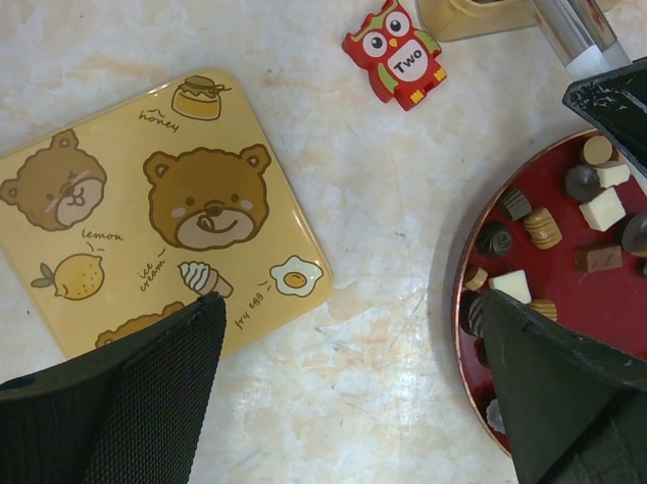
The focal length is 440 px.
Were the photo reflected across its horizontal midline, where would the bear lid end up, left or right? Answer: Left
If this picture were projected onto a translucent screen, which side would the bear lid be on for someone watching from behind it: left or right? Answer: Right
